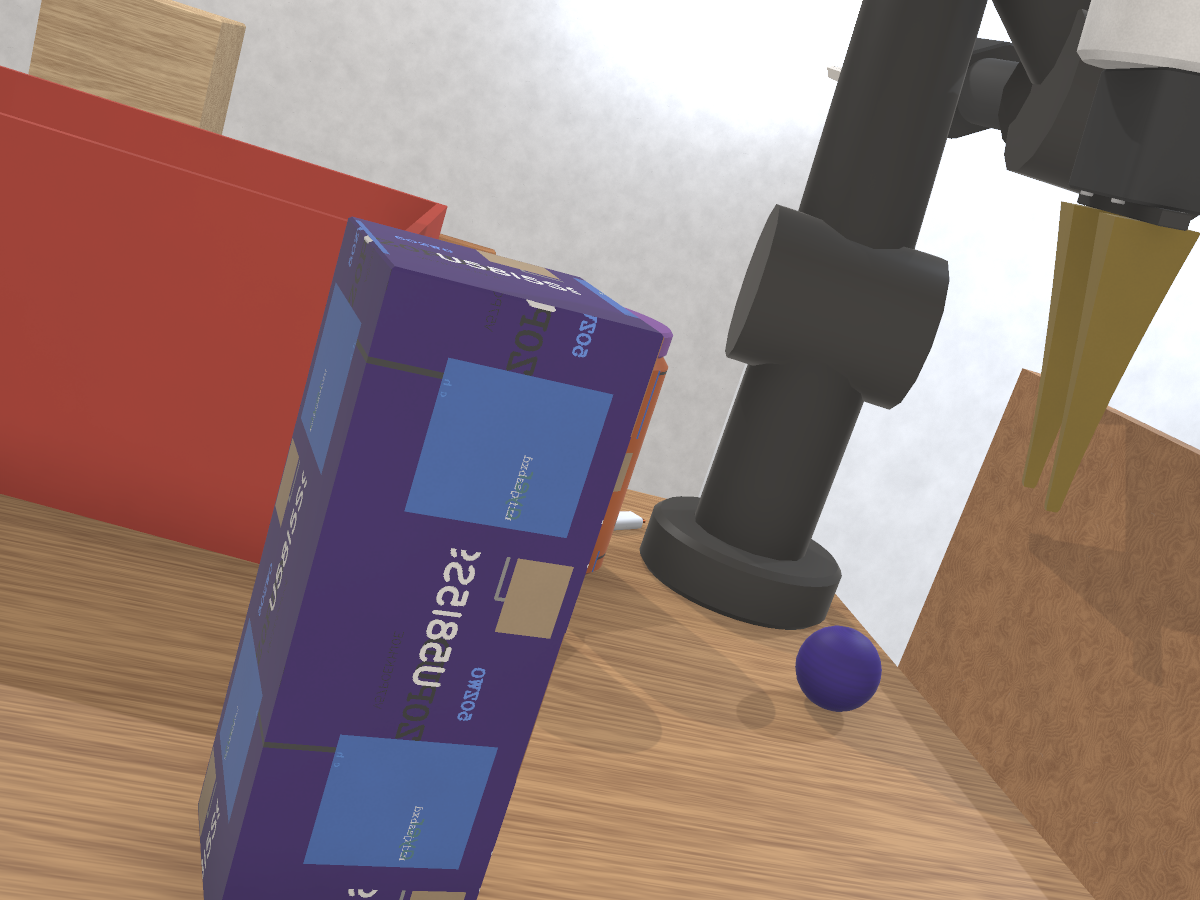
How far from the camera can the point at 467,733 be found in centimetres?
33.1

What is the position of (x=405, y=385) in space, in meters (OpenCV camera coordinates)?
(-0.047, -0.016, 0.289)

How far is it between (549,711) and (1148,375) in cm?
170.4

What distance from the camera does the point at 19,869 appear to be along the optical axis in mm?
337

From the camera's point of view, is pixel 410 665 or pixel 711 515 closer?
pixel 410 665

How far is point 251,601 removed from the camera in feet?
1.198

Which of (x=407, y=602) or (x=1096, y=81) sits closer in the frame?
(x=407, y=602)

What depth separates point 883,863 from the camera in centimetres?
48.7

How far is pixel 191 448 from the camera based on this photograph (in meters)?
0.554

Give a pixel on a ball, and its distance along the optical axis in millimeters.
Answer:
[838, 668], 594 millimeters

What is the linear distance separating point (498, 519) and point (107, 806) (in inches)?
6.72

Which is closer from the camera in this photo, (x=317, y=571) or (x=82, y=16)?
(x=317, y=571)

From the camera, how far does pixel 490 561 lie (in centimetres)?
31.4

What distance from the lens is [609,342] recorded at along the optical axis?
0.303m

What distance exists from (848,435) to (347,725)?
0.459 m

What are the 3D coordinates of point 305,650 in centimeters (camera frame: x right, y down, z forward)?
(-7.6, 5.1, 30.5)

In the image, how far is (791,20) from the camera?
372.5cm

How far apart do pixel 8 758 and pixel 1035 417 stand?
414 millimetres
